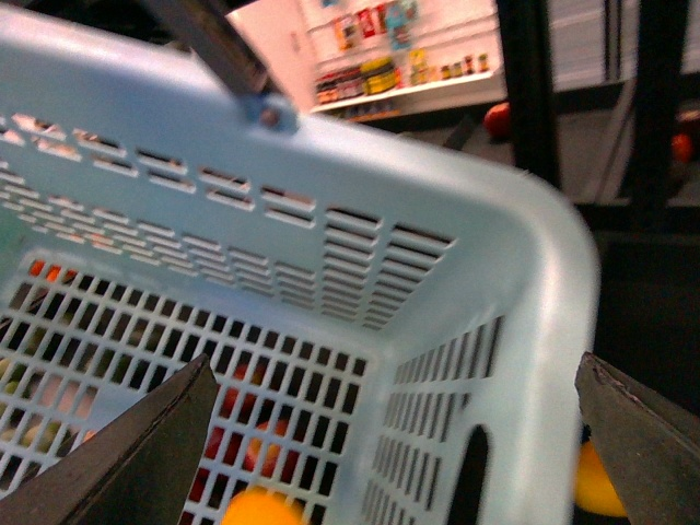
Prompt: how much further forward from the jaw tips to the basket at x=459, y=273
Don't use digits.
Response: nine centimetres

Prompt: Which way is the basket at x=459, y=273, left or right of the gripper jaws?
Response: right

